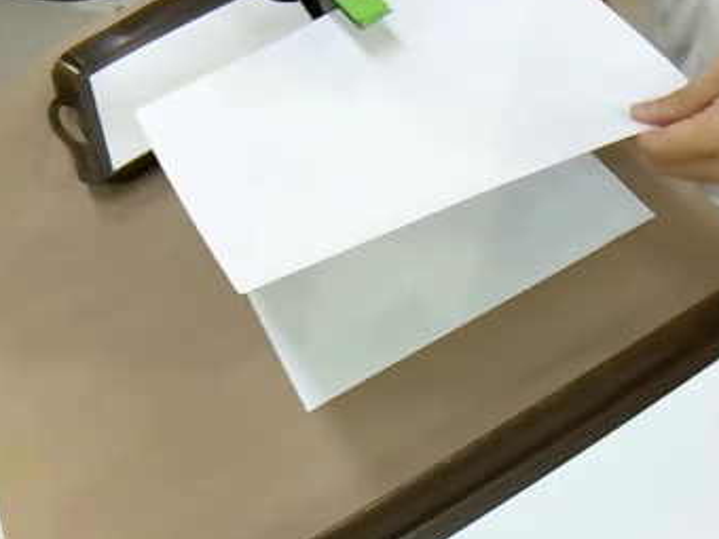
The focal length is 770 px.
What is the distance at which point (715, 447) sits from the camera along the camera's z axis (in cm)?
42.1

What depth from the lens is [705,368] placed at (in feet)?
1.489

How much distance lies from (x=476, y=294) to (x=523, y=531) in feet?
0.593

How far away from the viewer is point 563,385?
44.7 centimetres

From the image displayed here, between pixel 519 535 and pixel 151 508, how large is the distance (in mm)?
255

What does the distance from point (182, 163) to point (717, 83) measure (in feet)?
1.042

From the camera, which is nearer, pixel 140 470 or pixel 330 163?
pixel 330 163

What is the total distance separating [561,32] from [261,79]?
19.5cm

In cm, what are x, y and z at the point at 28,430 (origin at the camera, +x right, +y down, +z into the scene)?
(-27.2, 12.2, 57.4)

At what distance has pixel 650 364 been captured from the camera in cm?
45.4

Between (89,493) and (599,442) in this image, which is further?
(89,493)

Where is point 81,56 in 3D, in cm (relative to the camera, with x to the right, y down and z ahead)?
(-33.8, -26.5, 86.6)

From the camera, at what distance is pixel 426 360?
0.518 m

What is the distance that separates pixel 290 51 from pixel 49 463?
0.354 metres

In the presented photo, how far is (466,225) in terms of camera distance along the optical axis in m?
0.583

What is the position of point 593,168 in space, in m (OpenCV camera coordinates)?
(0.184, -0.084, 0.587)

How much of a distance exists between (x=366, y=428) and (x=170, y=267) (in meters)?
0.241

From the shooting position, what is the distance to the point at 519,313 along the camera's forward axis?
523 millimetres

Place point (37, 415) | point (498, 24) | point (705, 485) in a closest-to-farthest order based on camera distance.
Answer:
point (705, 485) < point (498, 24) < point (37, 415)

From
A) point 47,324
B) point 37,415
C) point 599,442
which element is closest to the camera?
point 599,442

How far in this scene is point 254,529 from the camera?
18.69 inches

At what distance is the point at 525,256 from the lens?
1.806 feet
